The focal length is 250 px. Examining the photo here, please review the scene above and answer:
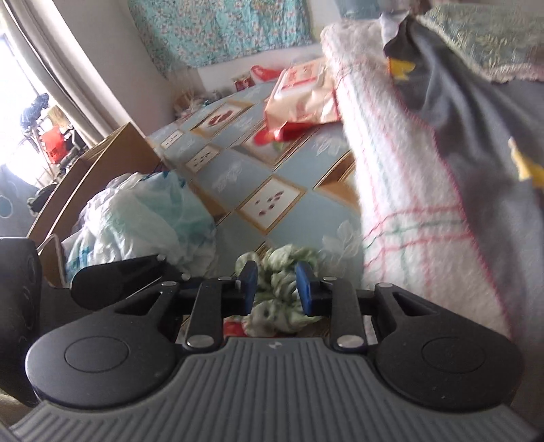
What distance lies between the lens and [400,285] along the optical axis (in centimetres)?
13.4

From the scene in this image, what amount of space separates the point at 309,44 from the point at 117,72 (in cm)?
140.5

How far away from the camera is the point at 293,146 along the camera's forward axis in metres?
0.358

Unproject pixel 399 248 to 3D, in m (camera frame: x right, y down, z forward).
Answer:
(0.078, 0.024, 0.146)

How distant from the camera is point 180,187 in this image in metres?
0.323

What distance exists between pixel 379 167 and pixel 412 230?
70 millimetres

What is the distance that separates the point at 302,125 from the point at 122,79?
1769mm

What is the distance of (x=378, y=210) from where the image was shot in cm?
17.7

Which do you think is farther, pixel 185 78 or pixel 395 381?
pixel 185 78

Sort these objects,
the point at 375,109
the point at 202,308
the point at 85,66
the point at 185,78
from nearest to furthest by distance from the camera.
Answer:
the point at 202,308, the point at 375,109, the point at 85,66, the point at 185,78

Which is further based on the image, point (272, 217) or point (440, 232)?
point (272, 217)

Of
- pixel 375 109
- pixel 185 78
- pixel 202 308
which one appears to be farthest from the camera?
pixel 185 78

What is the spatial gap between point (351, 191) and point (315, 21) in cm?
176.2

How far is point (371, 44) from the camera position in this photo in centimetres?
35.1

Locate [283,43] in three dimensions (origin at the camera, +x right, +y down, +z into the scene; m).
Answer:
(0.053, -1.210, 1.565)

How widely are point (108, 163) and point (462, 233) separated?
1.712 feet

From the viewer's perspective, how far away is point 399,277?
136 mm

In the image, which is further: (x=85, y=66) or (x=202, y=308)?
(x=85, y=66)

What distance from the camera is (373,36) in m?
0.375

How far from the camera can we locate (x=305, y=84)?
360 mm

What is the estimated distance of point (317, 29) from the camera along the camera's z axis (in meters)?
1.468

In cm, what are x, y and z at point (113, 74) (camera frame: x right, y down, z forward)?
(-115.0, -95.3, 133.2)

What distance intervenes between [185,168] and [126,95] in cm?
153.5
